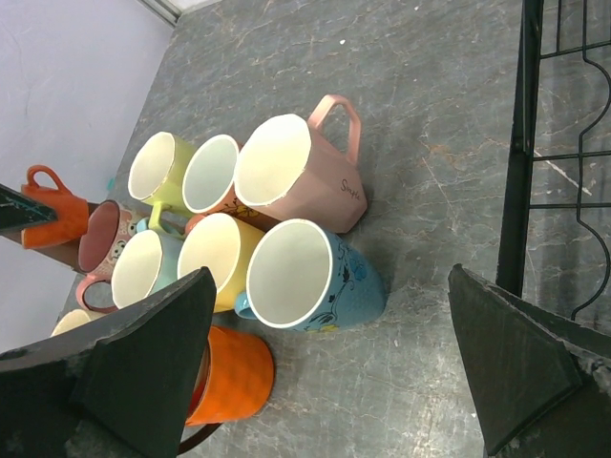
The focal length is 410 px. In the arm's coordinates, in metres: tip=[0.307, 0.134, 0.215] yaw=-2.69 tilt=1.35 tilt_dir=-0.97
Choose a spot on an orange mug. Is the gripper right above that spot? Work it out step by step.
Orange mug: pixel (234, 388)
Where the gripper would land: (486, 345)
Offset right in the image ≈ -0.206 m
Offset up in the image ≈ -0.026 m
Image right, in the arm's axes = (cos(yaw), sin(yaw)) = (cos(-2.69), sin(-2.69)) = (-0.900, -0.436)
Image up, in the arm's axes = (-sin(yaw), cos(yaw)) = (0.436, -0.900)
Move = offset right · image right + offset up · image up = -0.206 · (-0.900, -0.436) + (-0.026) · (0.436, -0.900) = (0.174, 0.113) m
Goal = tip + move = (0.307, 0.134) + (0.174, 0.113) = (0.481, 0.247) m
Distance to move = √(0.174² + 0.113²) = 0.207 m
Lined up (within 0.02 m)? 0.207 ≥ 0.02, so no
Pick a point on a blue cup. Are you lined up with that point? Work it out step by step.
Blue cup: pixel (305, 269)
Where the gripper would land: (486, 345)
Offset right in the image ≈ -0.116 m
Offset up in the image ≈ 0.062 m
Image right, in the arm's axes = (cos(yaw), sin(yaw)) = (cos(-2.69), sin(-2.69)) = (-0.900, -0.436)
Image up, in the arm's axes = (-sin(yaw), cos(yaw)) = (0.436, -0.900)
Move = offset right · image right + offset up · image up = -0.116 · (-0.900, -0.436) + 0.062 · (0.436, -0.900) = (0.131, -0.005) m
Goal = tip + move = (0.307, 0.134) + (0.131, -0.005) = (0.438, 0.129) m
Distance to move = √(0.131² + (-0.005)²) = 0.131 m
Lined up (within 0.02 m)? 0.131 ≥ 0.02, so no
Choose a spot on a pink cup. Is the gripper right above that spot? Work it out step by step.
Pink cup: pixel (113, 219)
Where the gripper would land: (486, 345)
Offset right in the image ≈ -0.350 m
Offset up in the image ≈ 0.150 m
Image right, in the arm's axes = (cos(yaw), sin(yaw)) = (cos(-2.69), sin(-2.69)) = (-0.900, -0.436)
Image up, in the arm's axes = (-sin(yaw), cos(yaw)) = (0.436, -0.900)
Move = offset right · image right + offset up · image up = -0.350 · (-0.900, -0.436) + 0.150 · (0.436, -0.900) = (0.380, 0.018) m
Goal = tip + move = (0.307, 0.134) + (0.380, 0.018) = (0.687, 0.152) m
Distance to move = √(0.380² + 0.018²) = 0.380 m
Lined up (within 0.02 m)? 0.380 ≥ 0.02, so no
